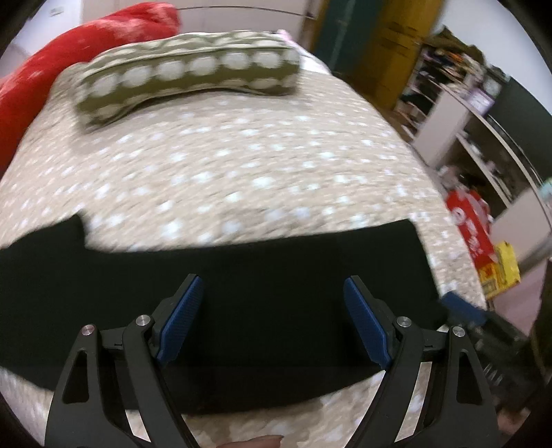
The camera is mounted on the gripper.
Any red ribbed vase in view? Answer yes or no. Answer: no
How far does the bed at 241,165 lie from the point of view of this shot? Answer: 8.3 inches
